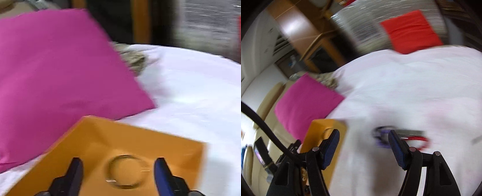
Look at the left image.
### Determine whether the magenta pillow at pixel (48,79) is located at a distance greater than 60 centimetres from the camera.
no

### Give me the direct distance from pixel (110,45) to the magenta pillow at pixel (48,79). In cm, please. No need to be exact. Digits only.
20

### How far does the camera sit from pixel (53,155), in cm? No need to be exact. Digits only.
23

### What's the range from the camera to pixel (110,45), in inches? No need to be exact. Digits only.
18

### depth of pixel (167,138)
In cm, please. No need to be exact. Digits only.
24

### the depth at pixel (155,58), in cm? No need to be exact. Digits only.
55

